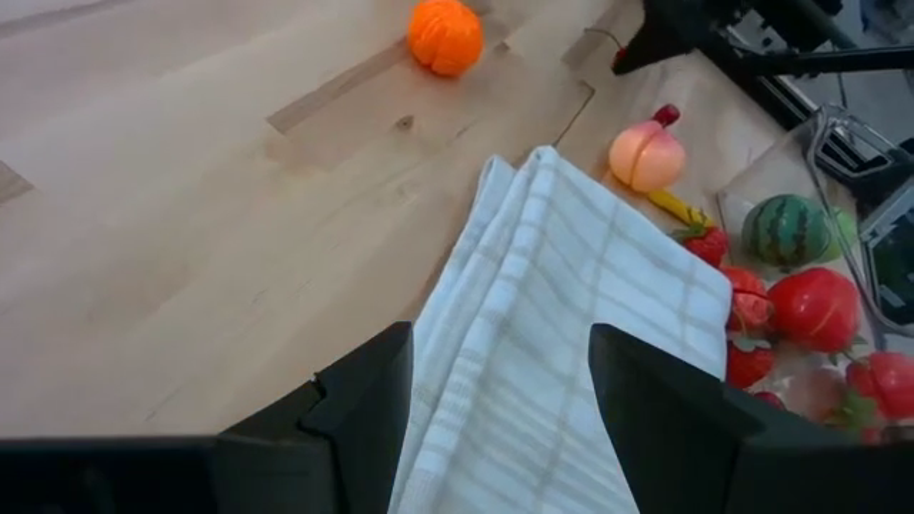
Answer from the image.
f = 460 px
Point to the white checked cloth, then give the depth in m.
[586, 301], 0.249 m
